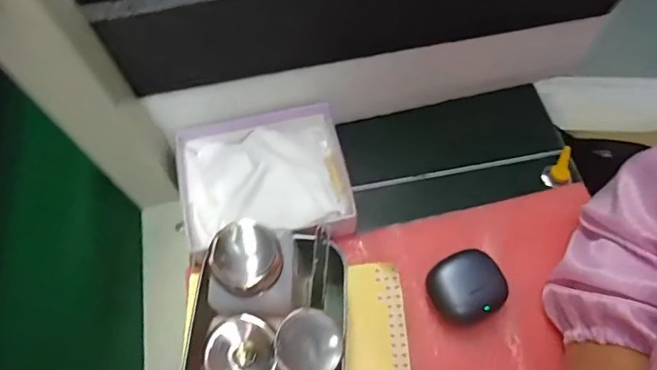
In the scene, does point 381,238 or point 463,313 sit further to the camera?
point 381,238

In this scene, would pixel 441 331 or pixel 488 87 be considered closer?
pixel 441 331

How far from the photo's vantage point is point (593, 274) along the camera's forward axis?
1.044 feet

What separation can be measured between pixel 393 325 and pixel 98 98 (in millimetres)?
253

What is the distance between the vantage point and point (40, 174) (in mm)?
446

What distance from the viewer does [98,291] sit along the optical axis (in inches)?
17.36

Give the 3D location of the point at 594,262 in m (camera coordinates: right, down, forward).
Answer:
(0.182, 0.053, 0.324)

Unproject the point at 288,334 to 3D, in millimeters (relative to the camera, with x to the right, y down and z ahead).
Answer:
(-20, 73, 230)

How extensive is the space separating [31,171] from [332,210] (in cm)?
28.8

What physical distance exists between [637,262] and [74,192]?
46.8 centimetres

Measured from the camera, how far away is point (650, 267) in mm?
301

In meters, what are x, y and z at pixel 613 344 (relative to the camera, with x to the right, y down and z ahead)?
(0.183, 0.103, 0.305)

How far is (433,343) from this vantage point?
0.354 m

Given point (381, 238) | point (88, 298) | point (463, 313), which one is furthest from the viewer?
point (88, 298)

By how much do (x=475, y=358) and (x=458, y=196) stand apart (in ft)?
0.493

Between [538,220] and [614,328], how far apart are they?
10.7 cm

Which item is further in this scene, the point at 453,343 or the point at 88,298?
the point at 88,298

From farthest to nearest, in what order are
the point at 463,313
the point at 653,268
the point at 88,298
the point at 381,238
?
the point at 88,298
the point at 381,238
the point at 463,313
the point at 653,268

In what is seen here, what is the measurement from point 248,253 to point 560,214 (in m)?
0.265

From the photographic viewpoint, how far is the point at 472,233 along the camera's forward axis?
1.276 ft

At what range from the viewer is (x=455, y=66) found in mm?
438

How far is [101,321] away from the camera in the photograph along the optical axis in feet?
1.416

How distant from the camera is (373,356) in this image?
1.149 feet
